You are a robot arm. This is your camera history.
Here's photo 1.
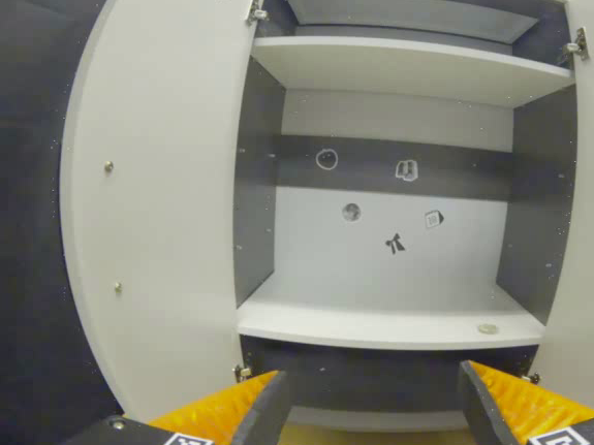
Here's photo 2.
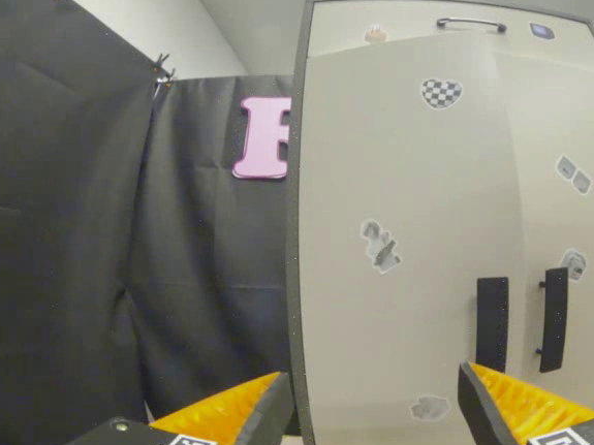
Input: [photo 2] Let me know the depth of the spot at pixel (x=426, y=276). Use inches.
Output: About 14.5 inches
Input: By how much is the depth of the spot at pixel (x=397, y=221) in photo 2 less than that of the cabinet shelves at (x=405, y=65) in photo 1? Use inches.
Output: 2.4 inches
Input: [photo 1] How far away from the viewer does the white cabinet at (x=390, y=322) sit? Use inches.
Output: About 19.7 inches
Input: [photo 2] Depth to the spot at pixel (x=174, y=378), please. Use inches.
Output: About 36.0 inches
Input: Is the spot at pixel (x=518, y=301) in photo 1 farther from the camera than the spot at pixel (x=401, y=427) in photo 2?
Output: Yes
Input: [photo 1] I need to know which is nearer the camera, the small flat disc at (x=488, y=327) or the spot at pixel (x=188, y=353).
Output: The spot at pixel (x=188, y=353)
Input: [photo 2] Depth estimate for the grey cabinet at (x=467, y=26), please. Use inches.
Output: About 16.5 inches
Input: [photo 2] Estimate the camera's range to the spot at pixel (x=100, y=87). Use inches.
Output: About 35.4 inches
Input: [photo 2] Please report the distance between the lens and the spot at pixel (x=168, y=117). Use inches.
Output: About 45.5 inches
